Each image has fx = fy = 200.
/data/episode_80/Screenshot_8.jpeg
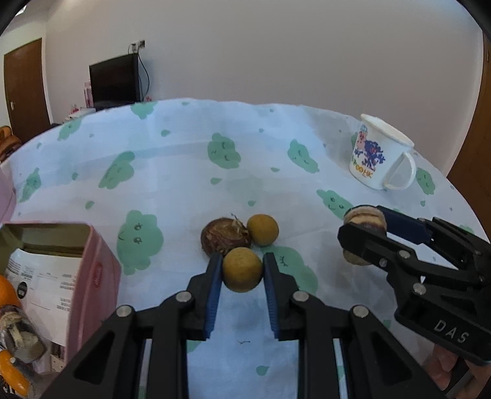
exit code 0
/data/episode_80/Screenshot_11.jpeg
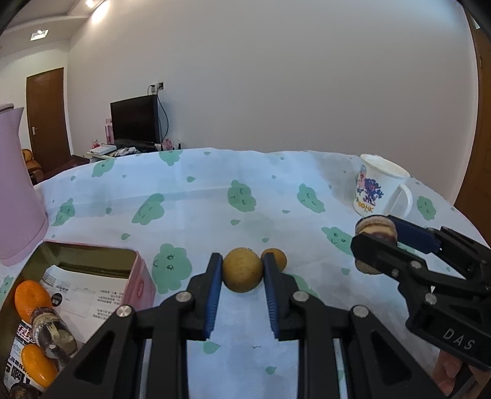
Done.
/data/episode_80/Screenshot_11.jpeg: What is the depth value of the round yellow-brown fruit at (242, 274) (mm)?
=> 102 millimetres.
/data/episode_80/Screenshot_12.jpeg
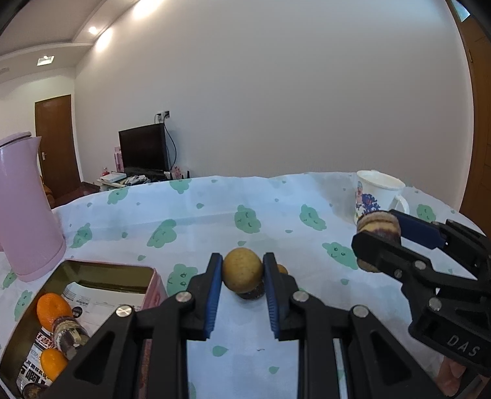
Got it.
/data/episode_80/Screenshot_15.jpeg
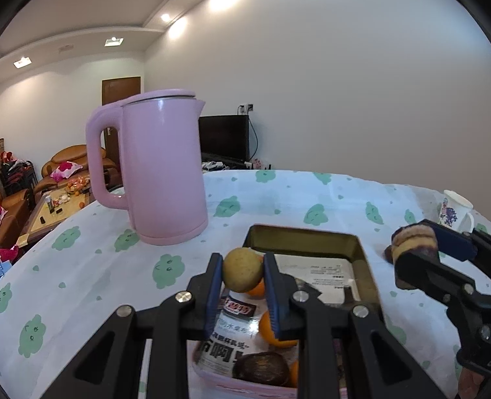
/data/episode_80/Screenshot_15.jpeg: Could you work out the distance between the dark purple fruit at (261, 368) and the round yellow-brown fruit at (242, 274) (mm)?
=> 78 millimetres.
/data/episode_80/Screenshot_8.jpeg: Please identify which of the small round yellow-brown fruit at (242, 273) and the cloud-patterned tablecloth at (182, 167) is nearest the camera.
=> The small round yellow-brown fruit.
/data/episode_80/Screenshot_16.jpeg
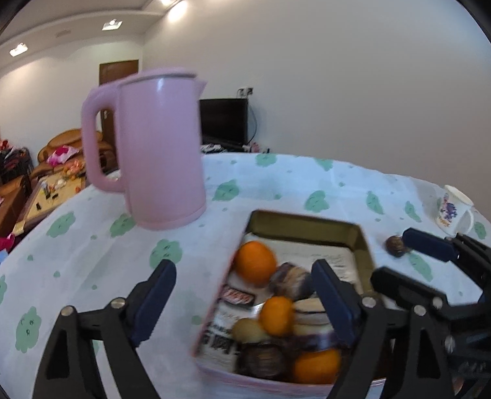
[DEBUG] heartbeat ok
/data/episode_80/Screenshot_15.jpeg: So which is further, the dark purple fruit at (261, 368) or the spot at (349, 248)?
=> The spot at (349, 248).
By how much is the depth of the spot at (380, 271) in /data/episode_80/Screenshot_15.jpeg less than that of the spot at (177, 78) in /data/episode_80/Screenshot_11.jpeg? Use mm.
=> 1120 millimetres.
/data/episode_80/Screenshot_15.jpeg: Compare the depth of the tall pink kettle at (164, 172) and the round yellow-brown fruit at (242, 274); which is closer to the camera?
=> The round yellow-brown fruit.
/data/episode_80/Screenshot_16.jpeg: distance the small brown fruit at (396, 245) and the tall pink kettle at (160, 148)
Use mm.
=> 364 millimetres.
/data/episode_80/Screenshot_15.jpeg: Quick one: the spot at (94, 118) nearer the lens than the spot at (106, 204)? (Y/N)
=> Y.
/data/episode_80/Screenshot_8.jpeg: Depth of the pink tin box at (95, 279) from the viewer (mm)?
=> 89 millimetres.
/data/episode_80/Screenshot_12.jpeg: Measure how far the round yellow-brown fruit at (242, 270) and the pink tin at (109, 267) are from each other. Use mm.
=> 168 millimetres.
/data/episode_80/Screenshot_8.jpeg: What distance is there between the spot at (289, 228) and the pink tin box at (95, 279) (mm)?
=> 165 millimetres.
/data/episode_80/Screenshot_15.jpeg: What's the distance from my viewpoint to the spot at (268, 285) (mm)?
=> 88 millimetres.
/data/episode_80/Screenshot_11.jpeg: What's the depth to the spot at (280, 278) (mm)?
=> 90 millimetres.
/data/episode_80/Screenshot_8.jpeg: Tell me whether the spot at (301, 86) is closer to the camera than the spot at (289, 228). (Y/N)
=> N.
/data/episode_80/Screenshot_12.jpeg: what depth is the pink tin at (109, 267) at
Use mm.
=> 172 millimetres.
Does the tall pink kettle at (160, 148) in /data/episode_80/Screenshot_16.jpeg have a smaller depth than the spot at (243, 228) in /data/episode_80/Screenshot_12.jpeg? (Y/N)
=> Y.
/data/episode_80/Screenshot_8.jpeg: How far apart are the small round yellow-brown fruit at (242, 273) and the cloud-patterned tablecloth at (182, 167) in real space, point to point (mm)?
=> 171 millimetres.
